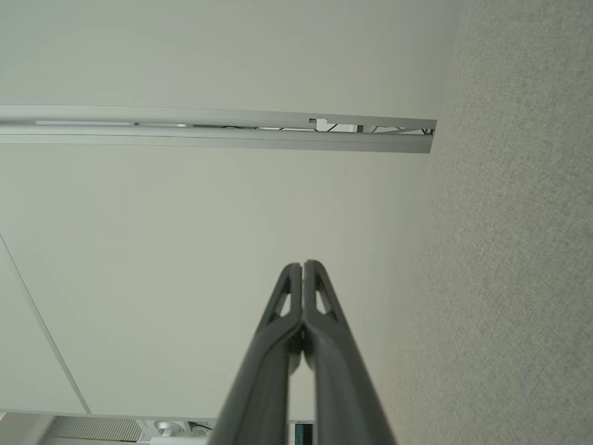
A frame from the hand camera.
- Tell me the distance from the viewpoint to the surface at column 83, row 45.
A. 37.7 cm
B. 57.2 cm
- B. 57.2 cm
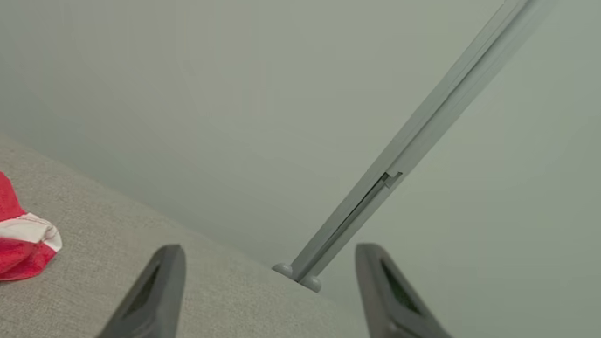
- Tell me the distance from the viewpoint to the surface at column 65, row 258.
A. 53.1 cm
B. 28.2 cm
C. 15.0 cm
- B. 28.2 cm
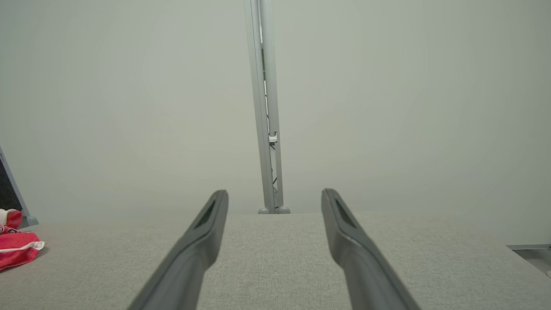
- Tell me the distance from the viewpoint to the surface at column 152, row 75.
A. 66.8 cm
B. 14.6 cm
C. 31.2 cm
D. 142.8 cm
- A. 66.8 cm
